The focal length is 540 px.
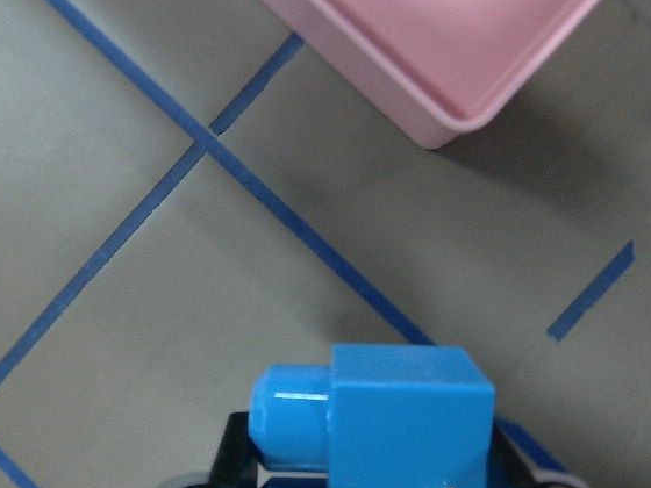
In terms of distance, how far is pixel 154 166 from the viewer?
343 millimetres

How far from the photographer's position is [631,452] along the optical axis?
0.326 m

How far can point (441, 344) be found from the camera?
0.333 metres

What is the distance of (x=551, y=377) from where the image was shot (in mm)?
329

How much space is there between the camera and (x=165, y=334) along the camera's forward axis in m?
0.343

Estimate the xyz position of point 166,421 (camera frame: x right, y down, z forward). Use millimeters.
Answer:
(-101, 113, 342)

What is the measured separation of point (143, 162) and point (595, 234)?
285 millimetres

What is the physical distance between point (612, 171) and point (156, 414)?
1.053ft

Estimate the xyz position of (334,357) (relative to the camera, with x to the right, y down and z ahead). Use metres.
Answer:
(0.002, 0.029, 0.140)

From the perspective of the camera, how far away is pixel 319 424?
0.128 metres

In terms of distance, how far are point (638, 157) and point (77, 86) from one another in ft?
1.162

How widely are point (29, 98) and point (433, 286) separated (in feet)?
0.936

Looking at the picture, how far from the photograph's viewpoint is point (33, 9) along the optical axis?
13.70 inches

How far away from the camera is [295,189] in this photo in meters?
0.340

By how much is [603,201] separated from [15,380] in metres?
0.387

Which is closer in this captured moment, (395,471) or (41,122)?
(395,471)

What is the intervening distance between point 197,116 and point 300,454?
262 mm

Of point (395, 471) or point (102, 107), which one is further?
point (102, 107)

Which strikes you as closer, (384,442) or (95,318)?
(384,442)

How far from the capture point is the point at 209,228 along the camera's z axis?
342 mm

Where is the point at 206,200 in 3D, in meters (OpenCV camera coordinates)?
(-0.076, -0.028, 0.342)
